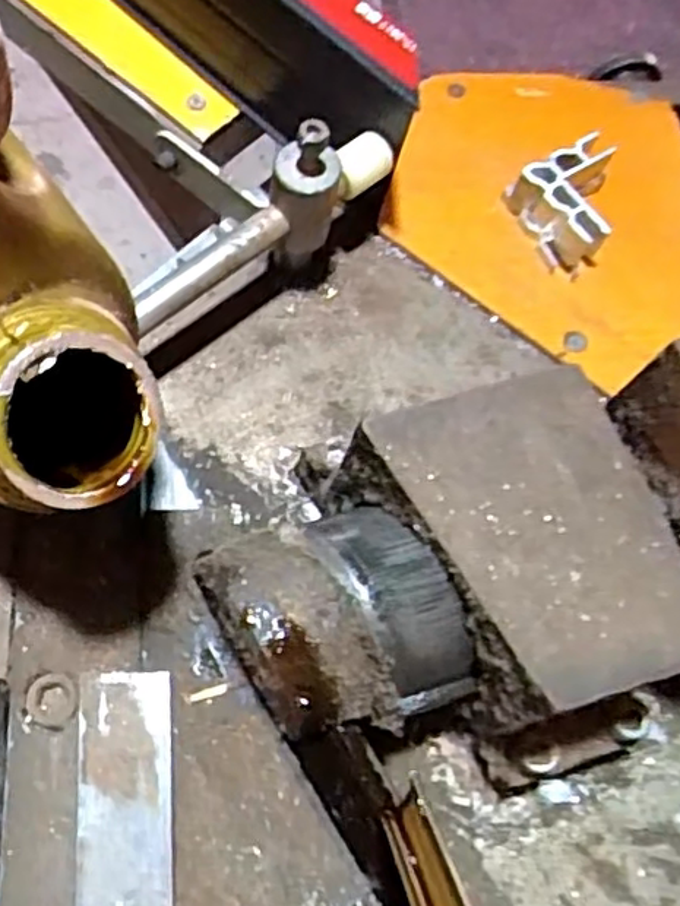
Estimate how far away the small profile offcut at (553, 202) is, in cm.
41.2
